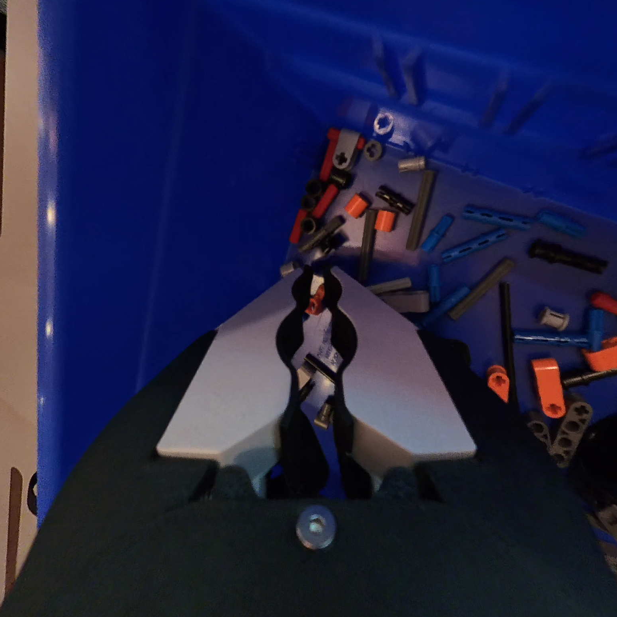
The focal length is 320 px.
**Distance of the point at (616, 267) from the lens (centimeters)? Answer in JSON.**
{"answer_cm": 11.2}

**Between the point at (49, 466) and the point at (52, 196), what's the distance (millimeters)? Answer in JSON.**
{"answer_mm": 76}

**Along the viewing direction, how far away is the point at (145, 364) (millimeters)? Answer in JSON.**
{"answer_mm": 107}

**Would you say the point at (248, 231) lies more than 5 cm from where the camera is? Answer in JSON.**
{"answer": true}

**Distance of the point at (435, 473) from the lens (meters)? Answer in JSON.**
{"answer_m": 0.060}

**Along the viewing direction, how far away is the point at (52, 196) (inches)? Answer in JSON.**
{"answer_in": 2.6}

